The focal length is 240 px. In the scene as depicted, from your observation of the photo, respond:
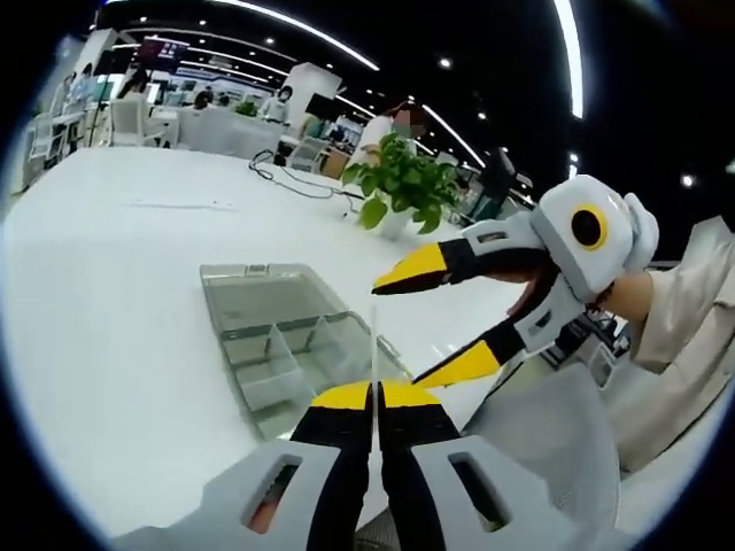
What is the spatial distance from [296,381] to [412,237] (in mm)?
802

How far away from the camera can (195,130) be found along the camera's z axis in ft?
2.309

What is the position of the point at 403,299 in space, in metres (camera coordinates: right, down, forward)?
(0.059, 0.047, 0.465)

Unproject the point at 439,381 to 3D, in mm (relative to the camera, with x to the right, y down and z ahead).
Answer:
(35, 56, 115)

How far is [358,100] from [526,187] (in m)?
4.595

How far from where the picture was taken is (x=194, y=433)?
0.396 ft

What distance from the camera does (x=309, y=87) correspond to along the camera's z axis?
4.025 m

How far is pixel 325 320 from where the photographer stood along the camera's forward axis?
24.1 cm

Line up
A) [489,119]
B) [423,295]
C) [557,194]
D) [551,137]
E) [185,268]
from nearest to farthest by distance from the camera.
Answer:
[557,194] → [185,268] → [423,295] → [551,137] → [489,119]

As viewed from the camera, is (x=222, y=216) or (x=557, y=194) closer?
(x=557, y=194)

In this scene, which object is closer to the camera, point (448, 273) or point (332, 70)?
point (448, 273)

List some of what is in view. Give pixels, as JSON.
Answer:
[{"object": "divider", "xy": [373, 333]}]

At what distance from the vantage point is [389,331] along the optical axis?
0.361 m

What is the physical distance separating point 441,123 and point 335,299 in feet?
19.527

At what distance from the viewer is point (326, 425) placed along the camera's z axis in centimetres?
6.8

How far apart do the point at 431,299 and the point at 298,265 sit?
0.302 metres

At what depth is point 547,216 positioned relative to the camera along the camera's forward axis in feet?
0.415

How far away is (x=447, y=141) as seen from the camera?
16.730 feet
